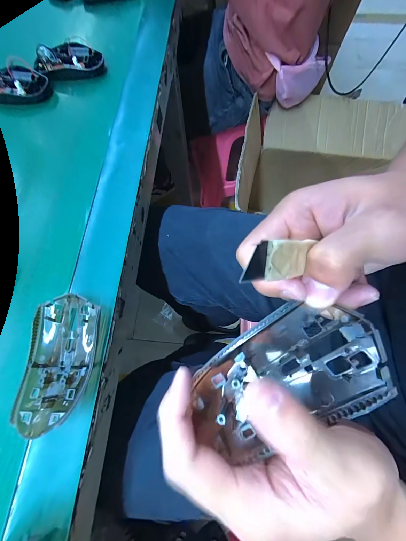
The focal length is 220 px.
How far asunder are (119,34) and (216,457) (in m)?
0.562

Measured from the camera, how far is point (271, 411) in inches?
3.56

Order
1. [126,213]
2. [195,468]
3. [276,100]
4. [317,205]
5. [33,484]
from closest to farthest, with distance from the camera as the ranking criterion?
[195,468] < [317,205] < [33,484] < [126,213] < [276,100]

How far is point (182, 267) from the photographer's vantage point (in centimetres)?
33.3

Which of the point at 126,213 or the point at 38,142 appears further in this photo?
the point at 38,142

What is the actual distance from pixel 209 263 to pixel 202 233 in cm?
4.8

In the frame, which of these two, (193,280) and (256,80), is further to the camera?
(256,80)

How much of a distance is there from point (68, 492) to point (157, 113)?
446 millimetres

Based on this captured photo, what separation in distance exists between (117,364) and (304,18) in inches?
45.02

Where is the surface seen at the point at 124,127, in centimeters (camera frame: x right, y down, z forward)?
(-10.9, -19.8, 30.3)

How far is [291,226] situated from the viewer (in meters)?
0.126

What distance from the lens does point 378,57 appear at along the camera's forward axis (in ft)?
4.484

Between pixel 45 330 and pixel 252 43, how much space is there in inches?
27.34

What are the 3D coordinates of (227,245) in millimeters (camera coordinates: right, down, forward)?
(37, -38, 332)

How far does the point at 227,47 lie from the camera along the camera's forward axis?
0.525 m

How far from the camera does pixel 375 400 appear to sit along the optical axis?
103mm

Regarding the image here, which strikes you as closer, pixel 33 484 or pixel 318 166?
pixel 33 484

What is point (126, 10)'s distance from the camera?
0.377 m

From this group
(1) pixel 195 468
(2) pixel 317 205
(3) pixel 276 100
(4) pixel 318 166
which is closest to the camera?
(1) pixel 195 468

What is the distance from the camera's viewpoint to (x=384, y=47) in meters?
1.353

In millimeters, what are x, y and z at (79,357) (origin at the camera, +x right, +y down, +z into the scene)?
(-120, 84, 212)

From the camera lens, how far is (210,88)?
57.8cm

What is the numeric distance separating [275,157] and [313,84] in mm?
200
